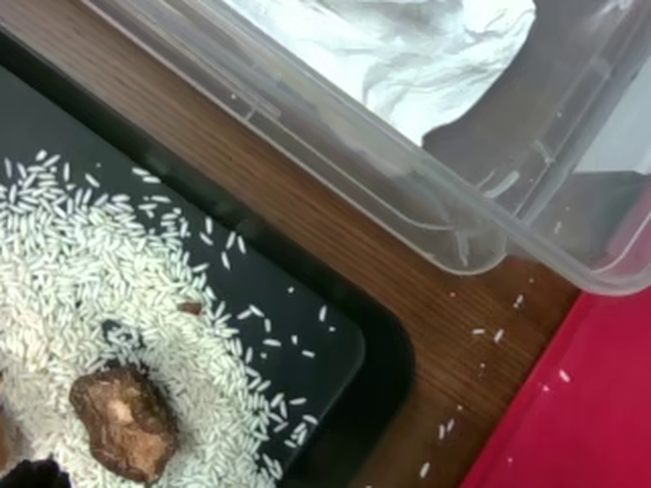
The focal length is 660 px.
real distance the spot at (x=513, y=74) to the spot at (x=371, y=371) ... 14 centimeters
depth to the spot at (x=371, y=371) ... 27 centimeters
line length the spot at (x=55, y=184) to the spot at (x=401, y=334) ... 15 centimeters
distance between the spot at (x=448, y=468) and the spot at (x=11, y=291) ... 19 centimeters
camera-to-spot at (x=55, y=184) distance ... 26 centimeters
estimated depth of the spot at (x=401, y=334) ... 27 centimeters
measured depth of the spot at (x=129, y=49) ... 26 centimeters
